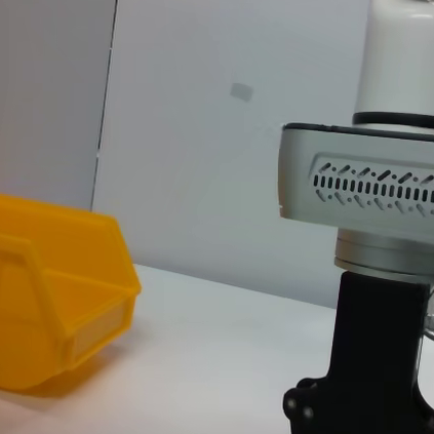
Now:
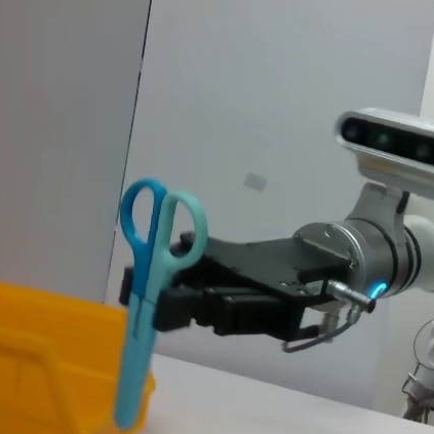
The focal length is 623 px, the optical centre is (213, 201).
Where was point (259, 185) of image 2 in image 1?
[245, 94]
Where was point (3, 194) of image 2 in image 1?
out of view
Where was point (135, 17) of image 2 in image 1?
out of view
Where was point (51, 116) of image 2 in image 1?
[27, 19]
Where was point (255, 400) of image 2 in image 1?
[242, 306]
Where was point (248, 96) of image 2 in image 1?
[235, 0]
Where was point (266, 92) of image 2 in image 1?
out of view
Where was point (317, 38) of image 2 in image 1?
out of view
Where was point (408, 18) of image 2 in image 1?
out of view
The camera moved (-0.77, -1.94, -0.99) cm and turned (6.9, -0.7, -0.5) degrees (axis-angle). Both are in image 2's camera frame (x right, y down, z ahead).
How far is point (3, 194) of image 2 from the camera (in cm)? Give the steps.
In image 1: out of view, so can't triangulate
Depth ≈ 66.2 cm
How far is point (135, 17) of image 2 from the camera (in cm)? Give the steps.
In image 1: out of view, so can't triangulate
Depth ≈ 89.2 cm
